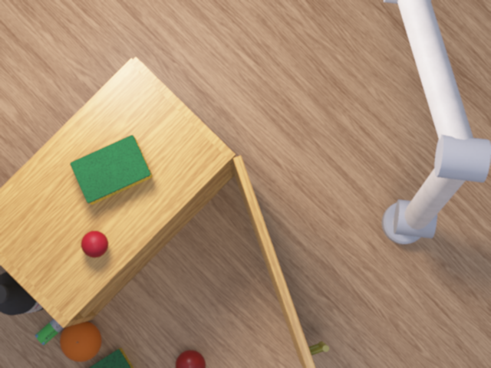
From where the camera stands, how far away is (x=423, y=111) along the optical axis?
6.759ft

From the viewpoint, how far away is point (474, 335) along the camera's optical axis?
2.024 m

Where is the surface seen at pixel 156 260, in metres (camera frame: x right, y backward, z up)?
(-0.168, -2.036, -0.144)

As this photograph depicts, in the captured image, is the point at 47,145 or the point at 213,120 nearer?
the point at 47,145

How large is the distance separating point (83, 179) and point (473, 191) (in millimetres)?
774

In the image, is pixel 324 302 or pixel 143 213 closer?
pixel 143 213

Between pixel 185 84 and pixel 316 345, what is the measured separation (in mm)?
555

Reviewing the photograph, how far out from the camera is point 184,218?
2.030 meters

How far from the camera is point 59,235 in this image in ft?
5.637

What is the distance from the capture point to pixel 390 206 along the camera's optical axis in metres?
2.013

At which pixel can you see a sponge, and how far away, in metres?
(110, 169), 1.689 metres

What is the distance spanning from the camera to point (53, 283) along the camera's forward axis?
1.712 meters

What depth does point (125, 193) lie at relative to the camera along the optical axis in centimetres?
172.4

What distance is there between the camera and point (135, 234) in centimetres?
171.8

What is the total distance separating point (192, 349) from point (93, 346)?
181 mm

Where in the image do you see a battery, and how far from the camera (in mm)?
[48, 332], 1999 mm

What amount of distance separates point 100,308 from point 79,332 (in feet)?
0.243

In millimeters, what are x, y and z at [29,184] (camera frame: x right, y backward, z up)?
(-345, -1725, -1)
